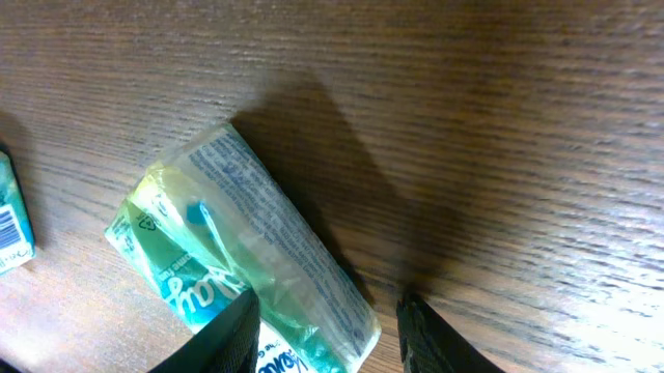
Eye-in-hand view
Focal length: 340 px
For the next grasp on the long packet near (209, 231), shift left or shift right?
left
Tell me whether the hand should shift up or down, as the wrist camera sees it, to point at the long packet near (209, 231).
up
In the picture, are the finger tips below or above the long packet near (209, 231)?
below
